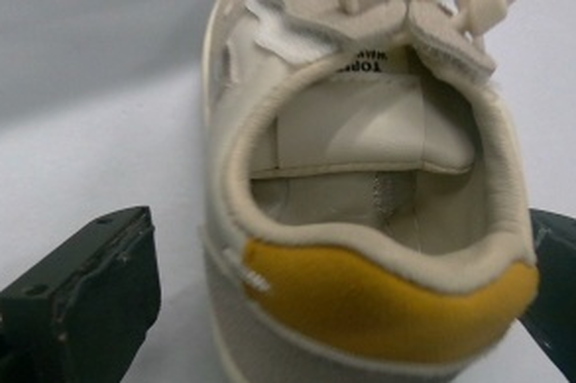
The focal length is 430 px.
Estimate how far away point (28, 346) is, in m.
0.06
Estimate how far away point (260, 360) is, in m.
0.08
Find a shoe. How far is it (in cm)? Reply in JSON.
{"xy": [368, 230], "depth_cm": 5.8}
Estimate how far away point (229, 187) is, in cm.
7.1
